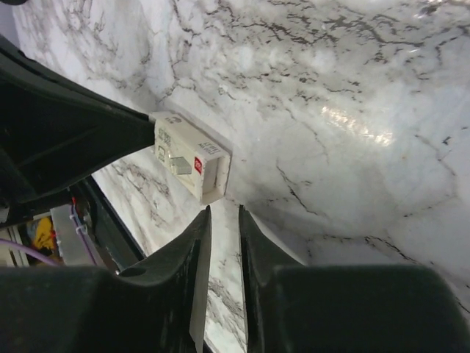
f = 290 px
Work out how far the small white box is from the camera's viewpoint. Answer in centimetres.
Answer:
around 15.7cm
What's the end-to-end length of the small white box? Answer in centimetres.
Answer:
around 6.7cm
